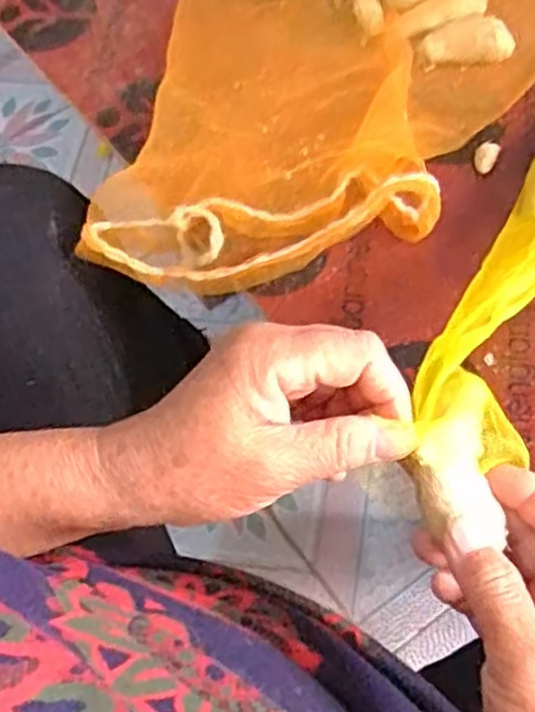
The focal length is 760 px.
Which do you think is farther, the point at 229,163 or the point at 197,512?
the point at 229,163

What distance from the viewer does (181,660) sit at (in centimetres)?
24.2

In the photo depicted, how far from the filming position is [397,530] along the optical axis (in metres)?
0.867

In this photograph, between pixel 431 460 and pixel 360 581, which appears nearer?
pixel 431 460

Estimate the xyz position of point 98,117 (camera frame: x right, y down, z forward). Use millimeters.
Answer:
(-113, -161, 541)

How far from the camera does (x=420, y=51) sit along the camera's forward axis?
525 millimetres

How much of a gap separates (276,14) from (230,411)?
38.2 centimetres

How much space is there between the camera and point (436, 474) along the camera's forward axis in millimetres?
300

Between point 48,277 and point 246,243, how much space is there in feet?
0.433

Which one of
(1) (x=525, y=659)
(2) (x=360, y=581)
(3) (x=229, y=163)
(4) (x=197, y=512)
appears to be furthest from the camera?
(2) (x=360, y=581)

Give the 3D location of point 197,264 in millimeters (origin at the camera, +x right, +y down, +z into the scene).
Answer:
(-42, -55, 480)

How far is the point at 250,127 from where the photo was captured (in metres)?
0.500

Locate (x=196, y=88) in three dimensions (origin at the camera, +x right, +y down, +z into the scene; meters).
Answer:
(-0.046, -0.177, 0.526)

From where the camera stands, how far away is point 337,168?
1.558 feet

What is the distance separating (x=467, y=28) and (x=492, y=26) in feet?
0.052

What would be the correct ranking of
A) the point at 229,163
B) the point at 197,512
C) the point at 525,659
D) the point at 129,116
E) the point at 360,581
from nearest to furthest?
the point at 525,659
the point at 197,512
the point at 229,163
the point at 129,116
the point at 360,581

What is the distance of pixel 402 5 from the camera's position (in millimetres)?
532

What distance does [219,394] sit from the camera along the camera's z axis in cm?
28.1

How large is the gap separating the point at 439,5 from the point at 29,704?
0.503 m

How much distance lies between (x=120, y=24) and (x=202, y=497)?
0.420m

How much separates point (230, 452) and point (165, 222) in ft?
0.808

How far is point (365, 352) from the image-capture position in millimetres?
284

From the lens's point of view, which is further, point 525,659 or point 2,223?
point 2,223
